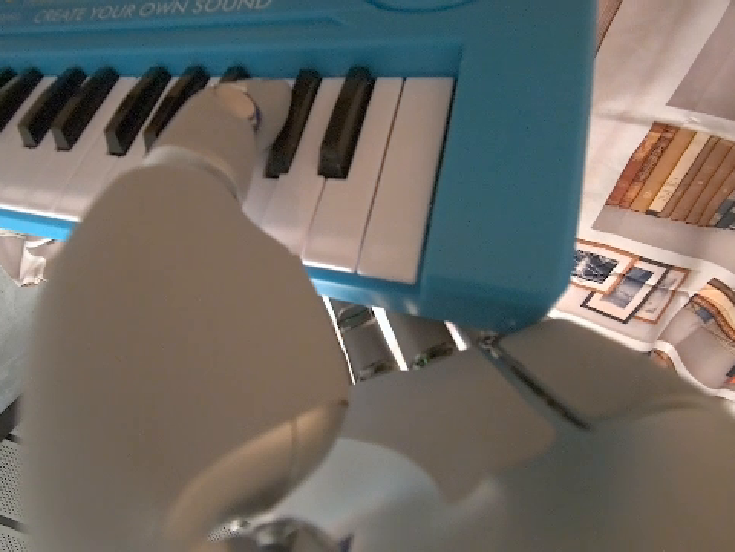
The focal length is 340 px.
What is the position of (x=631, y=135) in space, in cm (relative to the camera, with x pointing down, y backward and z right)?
(-16.7, -49.5, 34.0)

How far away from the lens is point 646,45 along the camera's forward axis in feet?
1.477

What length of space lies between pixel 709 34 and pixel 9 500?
182.6 centimetres

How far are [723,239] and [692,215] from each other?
0.063 m

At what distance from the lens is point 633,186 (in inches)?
20.69

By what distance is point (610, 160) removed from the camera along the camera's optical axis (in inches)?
20.16

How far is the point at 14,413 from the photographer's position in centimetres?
110.4

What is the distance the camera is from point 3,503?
3.012 ft

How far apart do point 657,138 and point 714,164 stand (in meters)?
0.084

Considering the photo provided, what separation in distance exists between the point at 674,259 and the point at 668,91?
0.751 feet

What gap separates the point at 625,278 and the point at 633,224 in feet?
0.272

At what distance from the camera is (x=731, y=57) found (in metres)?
0.454

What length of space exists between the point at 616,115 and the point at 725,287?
1.045 feet

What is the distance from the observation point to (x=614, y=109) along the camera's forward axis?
1.581 ft

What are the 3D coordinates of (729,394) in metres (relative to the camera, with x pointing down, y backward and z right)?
(0.186, -0.650, 0.604)

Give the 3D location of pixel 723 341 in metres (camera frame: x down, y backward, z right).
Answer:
(0.095, -0.603, 0.550)

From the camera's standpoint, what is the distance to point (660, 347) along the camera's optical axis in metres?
0.669

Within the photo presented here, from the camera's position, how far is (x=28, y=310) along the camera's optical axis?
108.7cm
